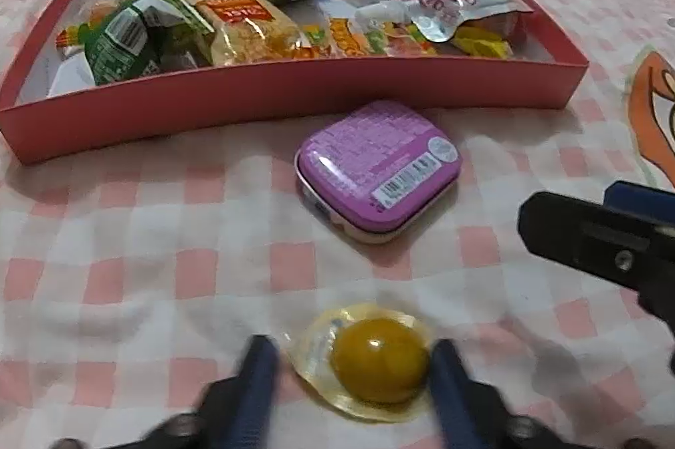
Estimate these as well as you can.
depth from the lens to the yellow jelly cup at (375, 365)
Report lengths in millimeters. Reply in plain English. The distance between the lens and the yellow jelly cup at (375, 365) is 108 millimeters.
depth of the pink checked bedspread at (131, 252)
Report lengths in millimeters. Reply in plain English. The distance between the lens and the pink checked bedspread at (131, 252) is 129 millimeters.
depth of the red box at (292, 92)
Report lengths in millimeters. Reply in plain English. The distance between the lens and the red box at (292, 92) is 149 millimeters.
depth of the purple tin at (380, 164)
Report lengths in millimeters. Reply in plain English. The distance between the lens and the purple tin at (380, 164) is 141 millimeters.
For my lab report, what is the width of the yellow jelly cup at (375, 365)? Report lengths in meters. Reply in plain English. Measured across, the yellow jelly cup at (375, 365) comes to 0.039 meters.
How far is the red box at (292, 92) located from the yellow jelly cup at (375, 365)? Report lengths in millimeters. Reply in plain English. The segment joining the red box at (292, 92) and the yellow jelly cup at (375, 365) has a length of 104 millimeters.
